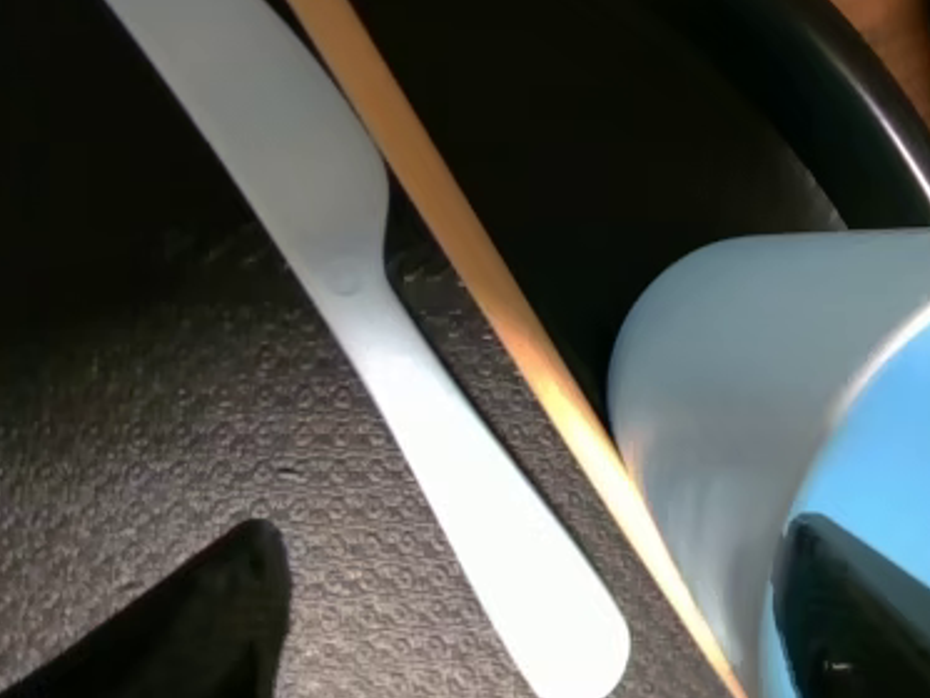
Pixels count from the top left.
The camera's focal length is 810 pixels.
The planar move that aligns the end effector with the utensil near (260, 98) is 4.3 centimetres left and 4.1 centimetres up.
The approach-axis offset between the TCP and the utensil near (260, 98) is 5.6 centimetres.
